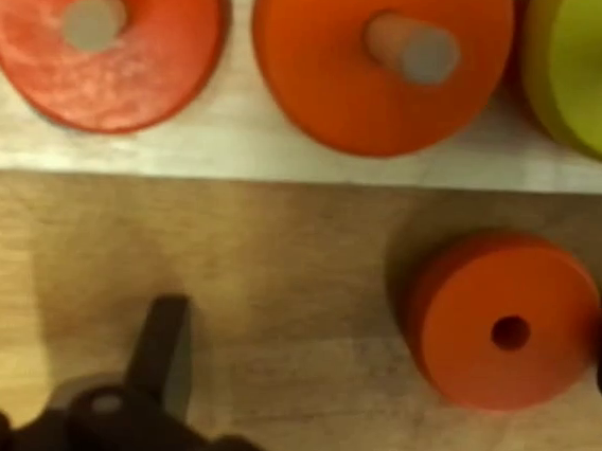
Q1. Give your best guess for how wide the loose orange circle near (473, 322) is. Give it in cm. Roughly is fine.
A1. 4

